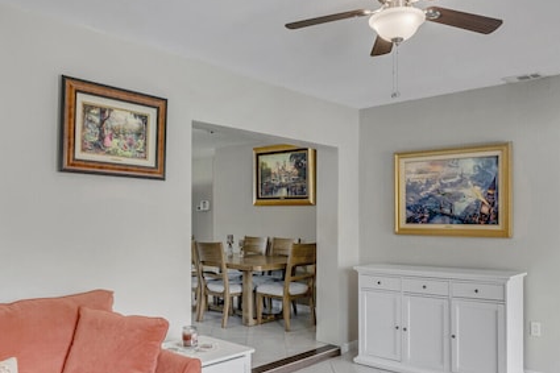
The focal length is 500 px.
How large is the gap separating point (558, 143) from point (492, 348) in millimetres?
1644

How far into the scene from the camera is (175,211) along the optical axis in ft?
11.0

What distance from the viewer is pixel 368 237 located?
491 cm

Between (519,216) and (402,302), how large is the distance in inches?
46.0

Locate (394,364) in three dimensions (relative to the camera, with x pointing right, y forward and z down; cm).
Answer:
(95, 409, 147)

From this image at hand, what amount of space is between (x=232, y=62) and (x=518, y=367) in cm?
310

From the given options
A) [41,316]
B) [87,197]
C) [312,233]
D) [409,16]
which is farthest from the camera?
[312,233]

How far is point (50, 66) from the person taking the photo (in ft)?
9.22

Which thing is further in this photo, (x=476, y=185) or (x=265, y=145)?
(x=265, y=145)

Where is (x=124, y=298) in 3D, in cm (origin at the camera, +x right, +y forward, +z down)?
(-94, 307, 68)

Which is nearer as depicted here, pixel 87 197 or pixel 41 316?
pixel 41 316

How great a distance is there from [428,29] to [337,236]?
2.30 metres

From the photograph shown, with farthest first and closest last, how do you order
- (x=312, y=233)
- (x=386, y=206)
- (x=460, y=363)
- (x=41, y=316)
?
(x=312, y=233), (x=386, y=206), (x=460, y=363), (x=41, y=316)

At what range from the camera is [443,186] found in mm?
4381

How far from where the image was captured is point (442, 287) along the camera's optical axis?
12.7 feet

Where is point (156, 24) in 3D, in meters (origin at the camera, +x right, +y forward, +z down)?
(-0.70, 2.90, -0.91)

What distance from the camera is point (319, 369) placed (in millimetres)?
4160

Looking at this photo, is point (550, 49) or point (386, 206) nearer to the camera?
point (550, 49)

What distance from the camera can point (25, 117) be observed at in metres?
2.70

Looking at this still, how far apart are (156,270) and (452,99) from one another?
2.88 meters

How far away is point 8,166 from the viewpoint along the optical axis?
8.62 ft

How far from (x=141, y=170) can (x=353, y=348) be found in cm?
276

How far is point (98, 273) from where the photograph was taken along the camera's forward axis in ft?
9.66
